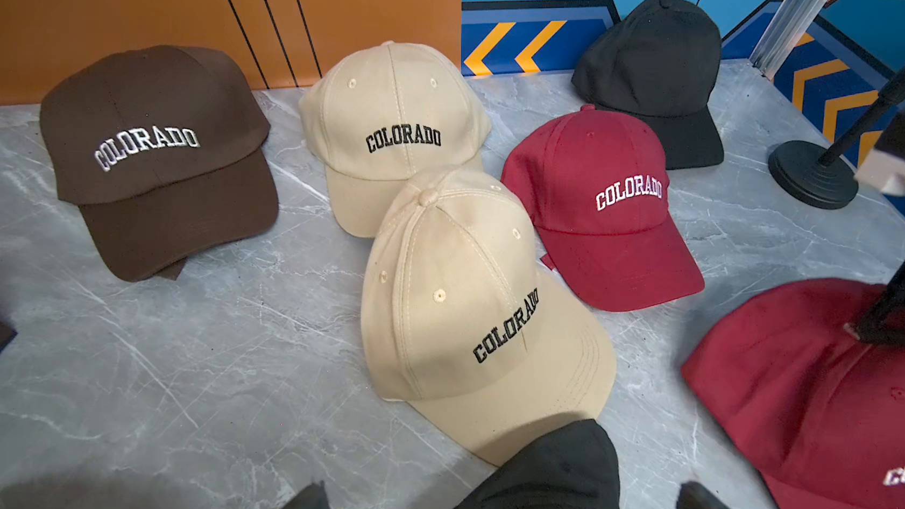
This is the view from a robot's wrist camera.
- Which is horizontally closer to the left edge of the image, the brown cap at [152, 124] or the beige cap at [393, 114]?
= the brown cap
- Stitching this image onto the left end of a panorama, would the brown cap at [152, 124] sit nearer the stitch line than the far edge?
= no
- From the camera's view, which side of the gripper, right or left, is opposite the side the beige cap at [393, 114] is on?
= right
